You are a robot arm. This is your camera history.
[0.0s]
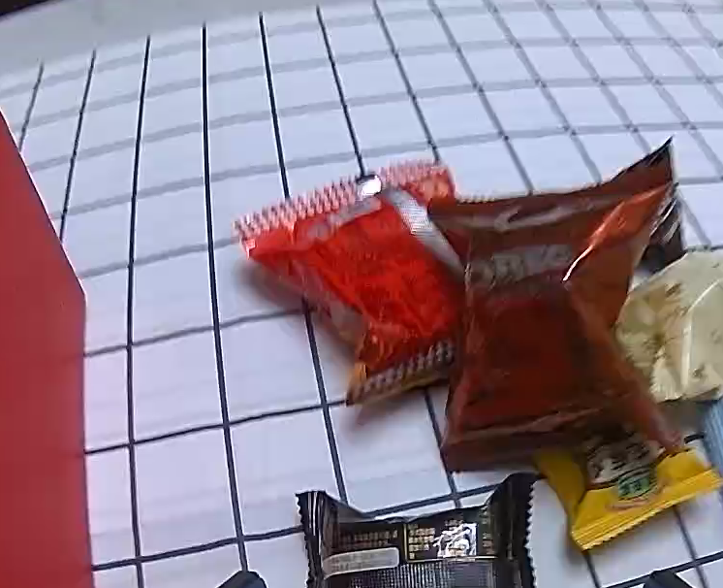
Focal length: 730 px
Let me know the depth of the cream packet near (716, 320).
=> Around 23.2 cm.
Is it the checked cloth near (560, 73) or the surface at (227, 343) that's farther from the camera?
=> Probably the checked cloth near (560, 73).
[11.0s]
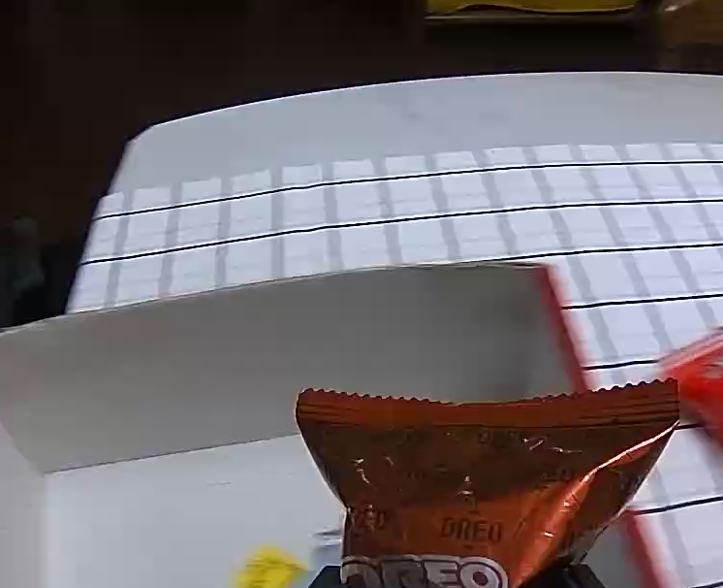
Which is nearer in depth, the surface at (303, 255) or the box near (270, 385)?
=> The nearer one is the box near (270, 385).
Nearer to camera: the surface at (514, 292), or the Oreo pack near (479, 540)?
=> It's the Oreo pack near (479, 540).
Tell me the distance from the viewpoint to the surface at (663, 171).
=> Maybe 52.6 cm.
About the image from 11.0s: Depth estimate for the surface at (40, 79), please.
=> 219.3 cm or so.
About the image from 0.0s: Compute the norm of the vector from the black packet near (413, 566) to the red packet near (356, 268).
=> About 11.2 cm apart.
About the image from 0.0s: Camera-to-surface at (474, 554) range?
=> Approximately 20.1 cm.
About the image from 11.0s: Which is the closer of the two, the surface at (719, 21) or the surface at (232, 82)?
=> That's the surface at (719, 21).
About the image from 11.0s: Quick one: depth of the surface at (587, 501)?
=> It's roughly 12.3 cm from the lens.
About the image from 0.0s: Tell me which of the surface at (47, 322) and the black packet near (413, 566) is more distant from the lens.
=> That would be the surface at (47, 322).
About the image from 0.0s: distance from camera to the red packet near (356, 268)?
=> Somewhere near 26.8 cm.
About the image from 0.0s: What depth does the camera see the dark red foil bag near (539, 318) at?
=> Roughly 21.2 cm.
